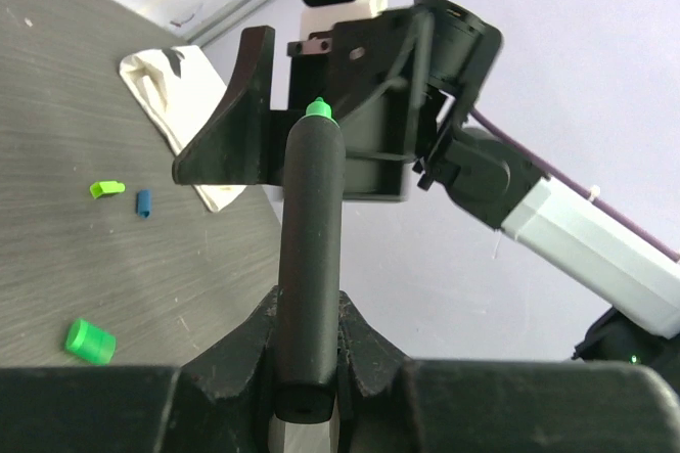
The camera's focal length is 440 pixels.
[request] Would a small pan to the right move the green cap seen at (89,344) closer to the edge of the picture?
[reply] Yes.
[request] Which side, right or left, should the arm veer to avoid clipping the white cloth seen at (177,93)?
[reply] Right.
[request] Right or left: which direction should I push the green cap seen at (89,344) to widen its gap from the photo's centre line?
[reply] Left.
